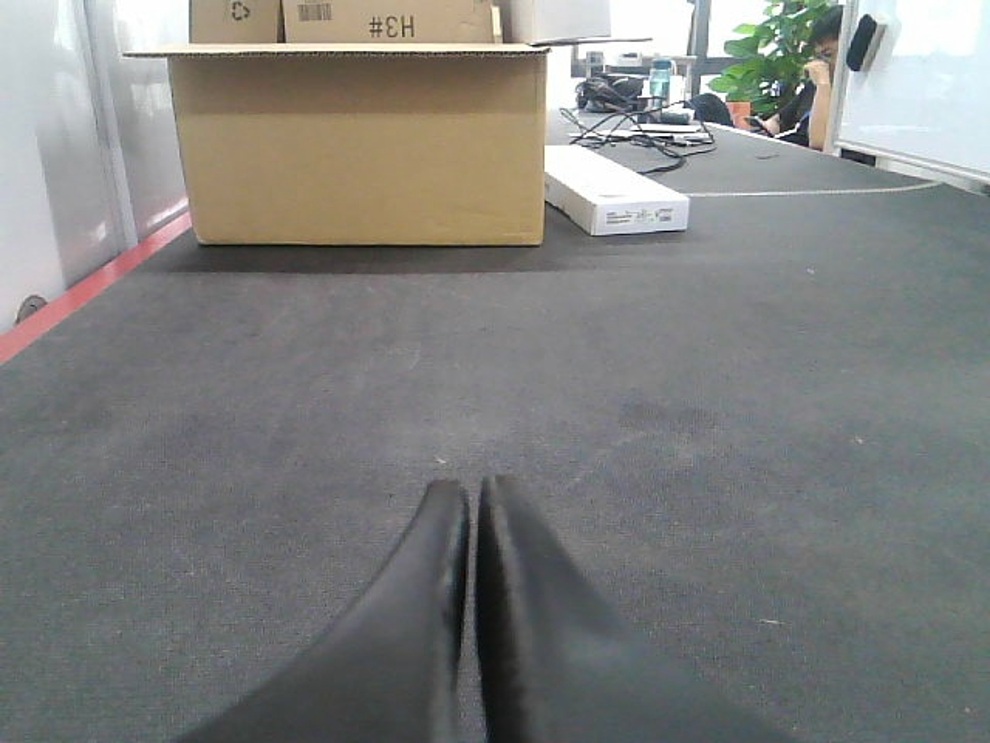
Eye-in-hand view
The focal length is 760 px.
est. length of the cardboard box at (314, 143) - 18 inches.
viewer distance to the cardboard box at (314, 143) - 37 inches.
